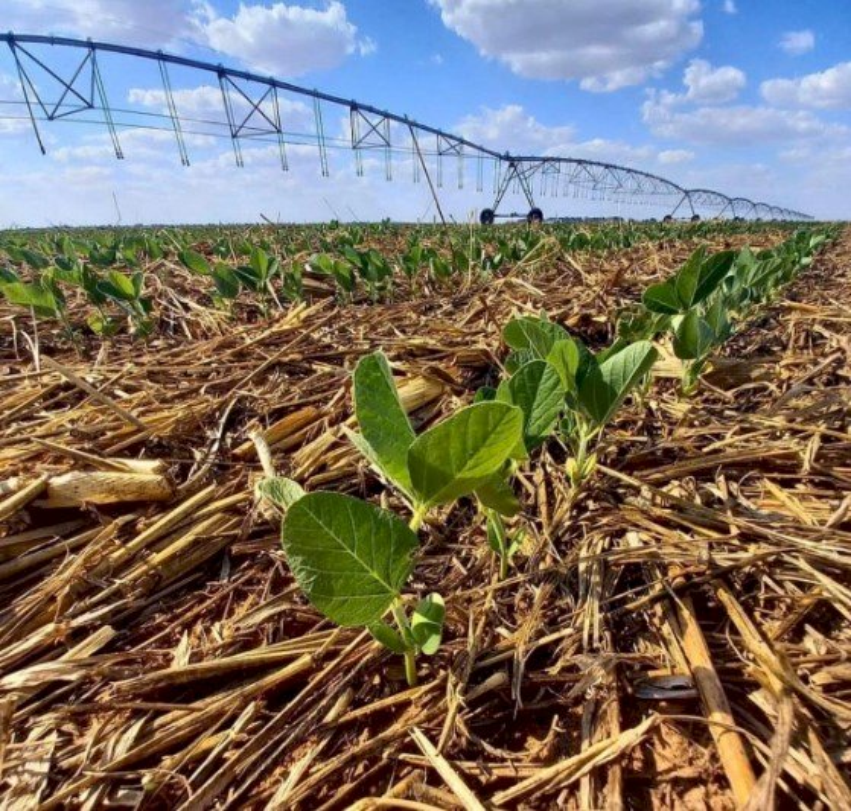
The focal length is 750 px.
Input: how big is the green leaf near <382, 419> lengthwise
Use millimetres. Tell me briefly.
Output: Somewhere around 49 mm.
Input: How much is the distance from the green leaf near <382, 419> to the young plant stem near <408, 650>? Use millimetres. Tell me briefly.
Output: 86 mm
